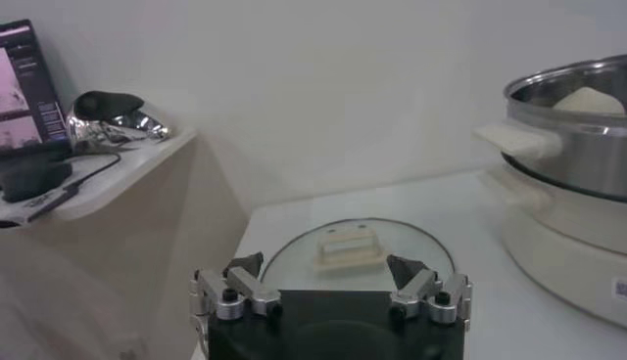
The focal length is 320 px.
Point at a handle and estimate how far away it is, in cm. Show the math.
Position in the image: (530, 143)
Edges: (478, 128), (559, 152)
Span in pixels = sqrt((559 - 478)**2 + (152 - 128)**2) = 84 px
Physical span ~ 8.2 cm
Distance = focal length * physical span / span in pixels = 320 * 8.2 / 84 = 31.2 cm
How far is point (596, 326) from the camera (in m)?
0.326
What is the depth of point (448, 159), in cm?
67.5
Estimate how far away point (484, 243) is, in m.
0.470
